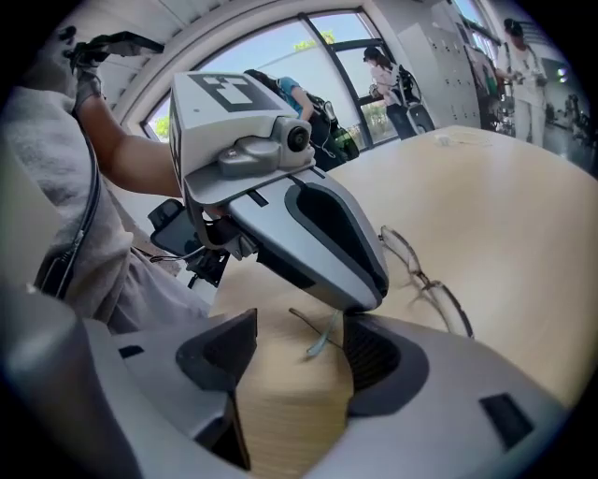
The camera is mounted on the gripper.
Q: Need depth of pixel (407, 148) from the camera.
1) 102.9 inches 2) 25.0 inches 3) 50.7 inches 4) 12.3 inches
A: 4) 12.3 inches
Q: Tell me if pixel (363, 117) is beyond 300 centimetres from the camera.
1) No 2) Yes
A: 1) No
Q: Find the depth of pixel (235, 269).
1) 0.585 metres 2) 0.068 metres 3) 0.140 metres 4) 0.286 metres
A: 4) 0.286 metres
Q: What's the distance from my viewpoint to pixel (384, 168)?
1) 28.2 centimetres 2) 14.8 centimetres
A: 1) 28.2 centimetres
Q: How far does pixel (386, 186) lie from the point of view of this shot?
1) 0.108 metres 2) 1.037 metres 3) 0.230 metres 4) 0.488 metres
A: 3) 0.230 metres
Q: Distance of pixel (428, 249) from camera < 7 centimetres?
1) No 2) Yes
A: 1) No
